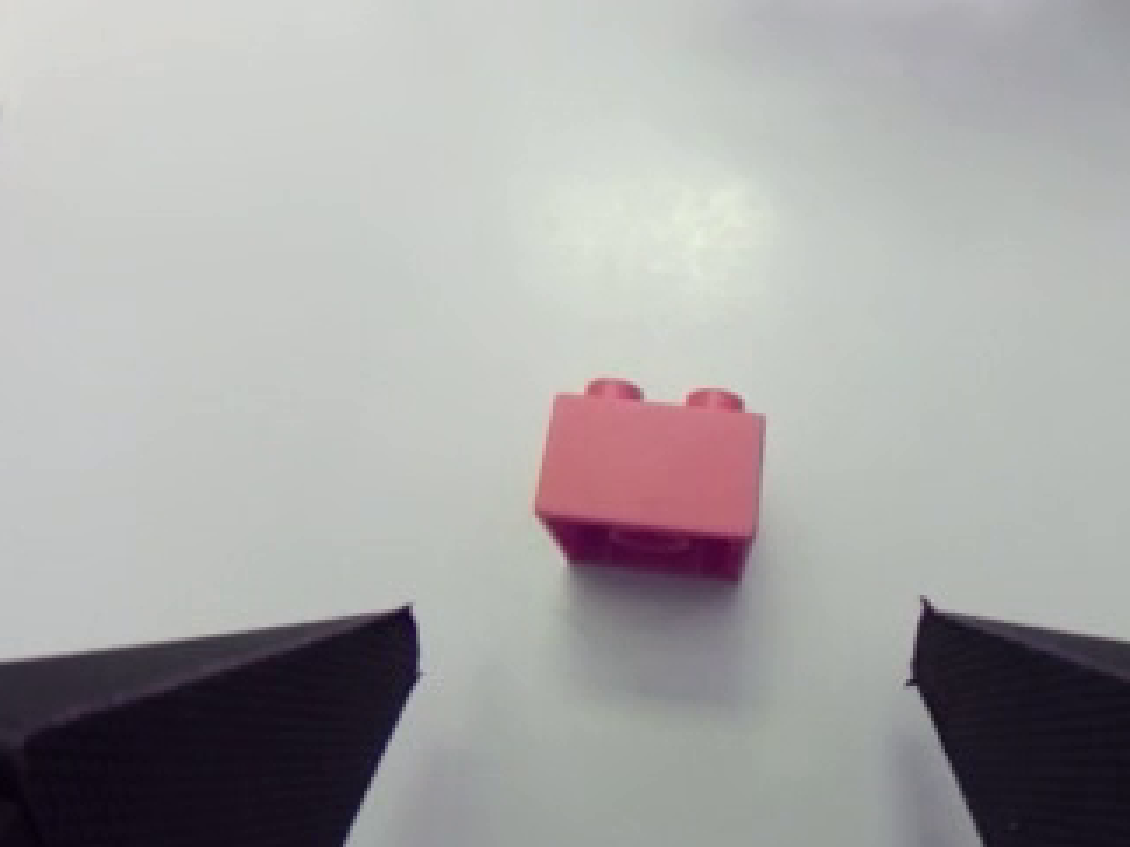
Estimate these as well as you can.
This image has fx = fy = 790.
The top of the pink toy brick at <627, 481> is 3.1 centimeters above the table.
